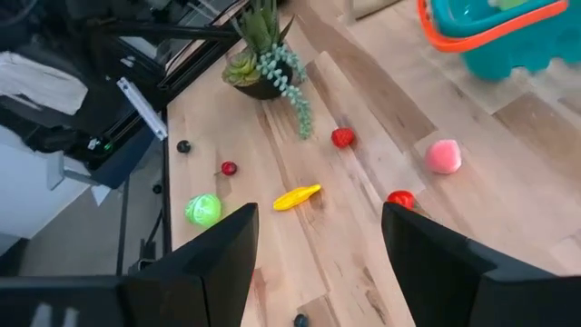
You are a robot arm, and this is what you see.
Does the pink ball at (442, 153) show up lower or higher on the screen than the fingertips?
Higher
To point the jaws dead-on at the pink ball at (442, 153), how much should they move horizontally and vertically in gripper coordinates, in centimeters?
Right: 12.0 cm, then down: 2.8 cm
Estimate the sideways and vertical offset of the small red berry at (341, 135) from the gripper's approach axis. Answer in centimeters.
Right: 4.2 cm, then down: 3.5 cm
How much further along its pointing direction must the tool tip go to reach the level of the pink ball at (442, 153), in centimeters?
15.5 cm
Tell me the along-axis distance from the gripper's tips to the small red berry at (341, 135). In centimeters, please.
24.0 cm
